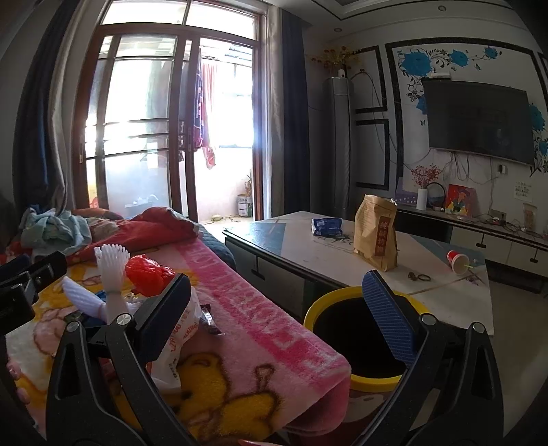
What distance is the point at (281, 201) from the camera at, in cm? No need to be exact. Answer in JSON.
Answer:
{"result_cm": 201}
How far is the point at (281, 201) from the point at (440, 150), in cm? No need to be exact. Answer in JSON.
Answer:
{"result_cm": 172}
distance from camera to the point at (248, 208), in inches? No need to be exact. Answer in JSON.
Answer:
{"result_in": 124}
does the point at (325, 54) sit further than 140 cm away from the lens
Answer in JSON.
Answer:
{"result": true}
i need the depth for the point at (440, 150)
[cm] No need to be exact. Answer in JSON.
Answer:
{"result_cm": 151}
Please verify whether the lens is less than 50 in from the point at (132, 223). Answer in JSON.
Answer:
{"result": true}
